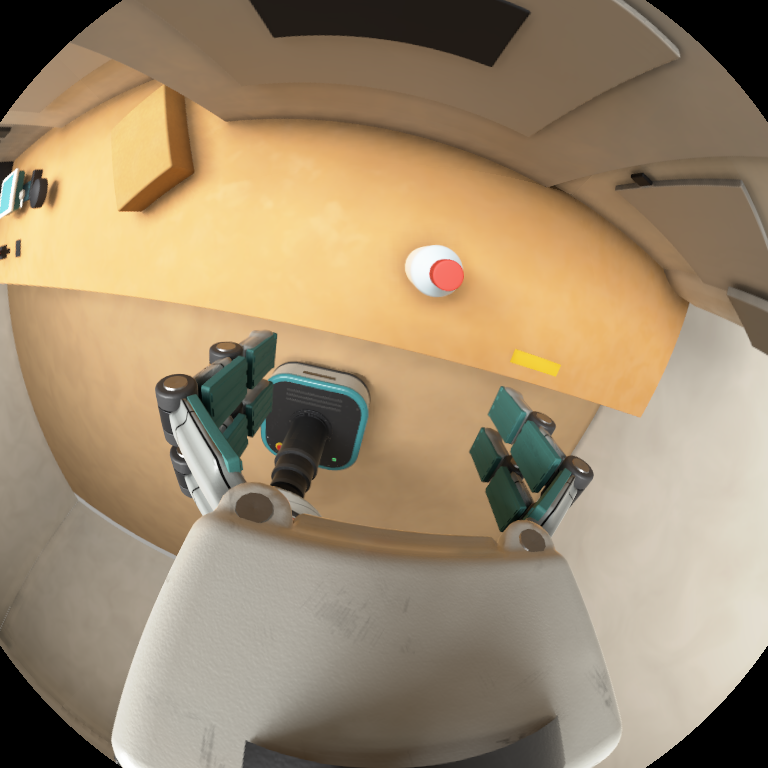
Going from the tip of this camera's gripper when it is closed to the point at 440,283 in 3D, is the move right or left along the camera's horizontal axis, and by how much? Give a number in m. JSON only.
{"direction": "right", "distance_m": 0.048}

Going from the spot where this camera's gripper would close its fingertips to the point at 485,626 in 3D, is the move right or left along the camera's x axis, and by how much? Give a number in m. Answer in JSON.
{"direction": "right", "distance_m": 0.017}

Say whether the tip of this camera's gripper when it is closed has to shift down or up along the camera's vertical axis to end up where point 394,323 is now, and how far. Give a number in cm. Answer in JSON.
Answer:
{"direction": "up", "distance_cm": 9.2}

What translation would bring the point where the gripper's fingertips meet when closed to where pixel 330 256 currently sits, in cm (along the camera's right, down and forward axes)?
(-7.0, -17.7, 19.1)

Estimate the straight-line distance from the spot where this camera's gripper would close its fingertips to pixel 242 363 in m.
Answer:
0.075

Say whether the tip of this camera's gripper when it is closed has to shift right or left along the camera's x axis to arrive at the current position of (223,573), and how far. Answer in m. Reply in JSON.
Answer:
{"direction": "left", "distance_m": 0.024}

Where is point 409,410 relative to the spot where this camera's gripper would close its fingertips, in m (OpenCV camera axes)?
(0.125, 0.122, 1.211)

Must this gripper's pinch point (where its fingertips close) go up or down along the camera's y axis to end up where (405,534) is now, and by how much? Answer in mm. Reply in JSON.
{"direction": "down", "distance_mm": 24}

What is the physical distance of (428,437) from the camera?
143.5cm

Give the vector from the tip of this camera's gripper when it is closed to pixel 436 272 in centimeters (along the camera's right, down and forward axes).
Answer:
(4.5, -10.2, 7.2)

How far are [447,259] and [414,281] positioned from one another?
0.056 m

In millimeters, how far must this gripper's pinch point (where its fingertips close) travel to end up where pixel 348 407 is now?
986

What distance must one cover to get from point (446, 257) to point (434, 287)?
0.032 m

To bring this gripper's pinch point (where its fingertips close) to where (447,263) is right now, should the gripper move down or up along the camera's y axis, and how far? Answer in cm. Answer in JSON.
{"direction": "up", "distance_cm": 10.9}

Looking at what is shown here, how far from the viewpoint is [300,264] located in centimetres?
34.4

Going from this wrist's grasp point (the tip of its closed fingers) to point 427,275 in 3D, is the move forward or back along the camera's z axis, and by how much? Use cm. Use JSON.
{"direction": "forward", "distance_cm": 10.0}

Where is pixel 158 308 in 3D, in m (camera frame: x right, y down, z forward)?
(-1.188, -0.398, 1.102)

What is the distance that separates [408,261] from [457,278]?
0.103 m

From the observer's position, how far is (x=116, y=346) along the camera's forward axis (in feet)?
3.887

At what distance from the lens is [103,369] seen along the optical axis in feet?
4.113
